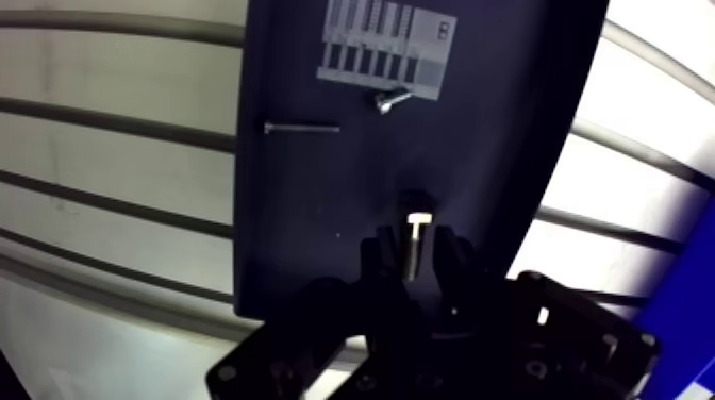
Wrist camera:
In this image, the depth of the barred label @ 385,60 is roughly 15.4 cm.
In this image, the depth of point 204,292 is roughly 23.4 cm.
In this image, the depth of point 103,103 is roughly 17.0 cm.
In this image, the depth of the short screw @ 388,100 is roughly 15.7 cm.
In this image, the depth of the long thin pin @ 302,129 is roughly 16.6 cm.
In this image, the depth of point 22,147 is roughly 18.3 cm.
